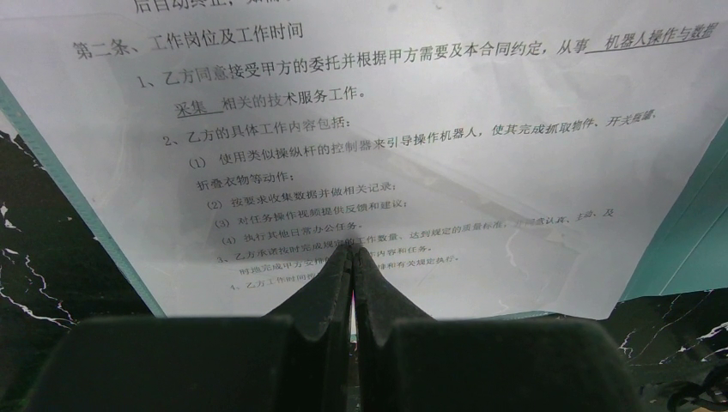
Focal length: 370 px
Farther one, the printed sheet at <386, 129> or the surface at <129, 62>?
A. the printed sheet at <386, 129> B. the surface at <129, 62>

A

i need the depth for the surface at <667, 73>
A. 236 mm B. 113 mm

B

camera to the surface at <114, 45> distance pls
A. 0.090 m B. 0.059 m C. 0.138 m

A

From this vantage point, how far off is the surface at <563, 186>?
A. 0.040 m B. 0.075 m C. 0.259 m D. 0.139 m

D

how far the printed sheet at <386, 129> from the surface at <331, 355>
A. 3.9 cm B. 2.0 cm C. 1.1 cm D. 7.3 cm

D

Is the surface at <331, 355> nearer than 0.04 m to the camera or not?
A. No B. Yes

A

